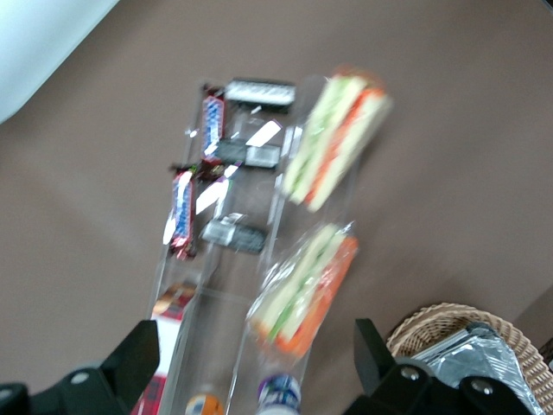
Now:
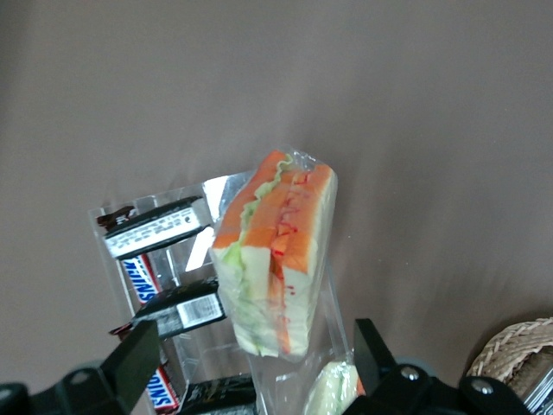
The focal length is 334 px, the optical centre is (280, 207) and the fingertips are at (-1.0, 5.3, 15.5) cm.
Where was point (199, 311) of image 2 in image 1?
[263, 155]
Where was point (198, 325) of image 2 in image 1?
[255, 167]
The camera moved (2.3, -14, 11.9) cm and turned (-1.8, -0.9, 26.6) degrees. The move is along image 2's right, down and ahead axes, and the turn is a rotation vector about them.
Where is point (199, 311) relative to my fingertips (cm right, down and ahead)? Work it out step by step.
Same point in image 1: (263, 155)
Lens distortion: small
With the camera's turn undone = (263, 155) rotated by (1.8, 0.9, -26.6) degrees = (244, 157)
Disparity in y = 157 - 311 = -154 px
Pixels from centre = 157 - 207 = -50 px
Depth = (focal length * move down - pixels from centre * move ahead) / disparity = (334 * (-14) - (-50) * 11.9) / (-154) = (-4676 - (-595)) / (-154) = -4081 / (-154) = 26.5 cm
Right of the camera = (x - centre x) * depth / focal length = (199 - 280) * 26.5 / 334 = -6.4 cm
Down from the camera = (y - centre y) * depth / focal length = (311 - 207) * 26.5 / 334 = 8.3 cm
Offset = (right, down, depth) - fingertips = (-6.4, 8.3, 26.5) - (-1.0, 5.3, 15.5) = (-5.4, 3.0, 11.0) cm
Is that point where the fingertips would close? no
